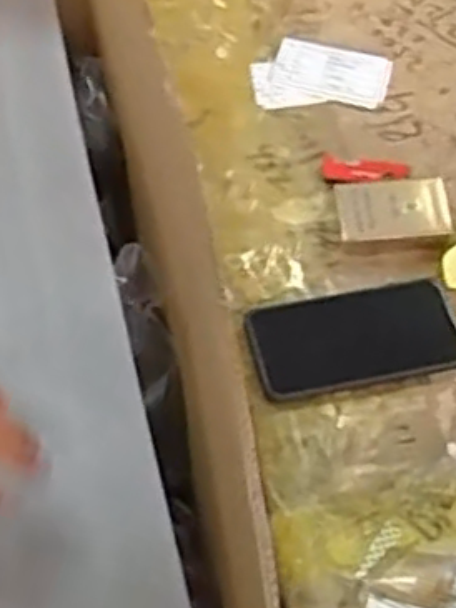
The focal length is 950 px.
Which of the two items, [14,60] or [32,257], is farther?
[14,60]

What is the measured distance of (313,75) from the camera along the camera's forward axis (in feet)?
2.818

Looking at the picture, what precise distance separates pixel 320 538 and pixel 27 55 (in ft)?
1.886

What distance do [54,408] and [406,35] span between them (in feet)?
1.532

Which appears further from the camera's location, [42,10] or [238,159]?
[42,10]

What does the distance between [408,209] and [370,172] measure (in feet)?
0.164

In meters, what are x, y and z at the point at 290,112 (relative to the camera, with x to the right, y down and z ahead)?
(0.055, -0.168, 0.846)

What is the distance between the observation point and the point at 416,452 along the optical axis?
690 mm

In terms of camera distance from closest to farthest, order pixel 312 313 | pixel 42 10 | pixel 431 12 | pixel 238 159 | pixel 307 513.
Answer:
pixel 307 513
pixel 312 313
pixel 238 159
pixel 431 12
pixel 42 10

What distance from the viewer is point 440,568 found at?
63.7 centimetres

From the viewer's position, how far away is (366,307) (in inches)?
29.45

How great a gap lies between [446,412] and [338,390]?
0.082 m

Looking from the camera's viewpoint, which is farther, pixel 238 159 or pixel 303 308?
pixel 238 159

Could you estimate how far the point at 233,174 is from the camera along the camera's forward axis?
80.5 cm

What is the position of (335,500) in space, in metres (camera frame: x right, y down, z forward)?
(0.076, 0.139, 0.665)

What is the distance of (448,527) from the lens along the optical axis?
0.653 meters

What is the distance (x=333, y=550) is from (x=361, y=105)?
40.1 cm

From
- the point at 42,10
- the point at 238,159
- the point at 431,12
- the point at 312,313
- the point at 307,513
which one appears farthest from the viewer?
the point at 42,10

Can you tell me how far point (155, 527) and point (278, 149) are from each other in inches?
13.16

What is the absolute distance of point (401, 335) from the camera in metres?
0.738

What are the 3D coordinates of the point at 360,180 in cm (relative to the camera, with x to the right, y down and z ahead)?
(11.0, -10.2, 79.6)

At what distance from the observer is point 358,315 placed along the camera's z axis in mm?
743

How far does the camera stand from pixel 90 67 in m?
1.016
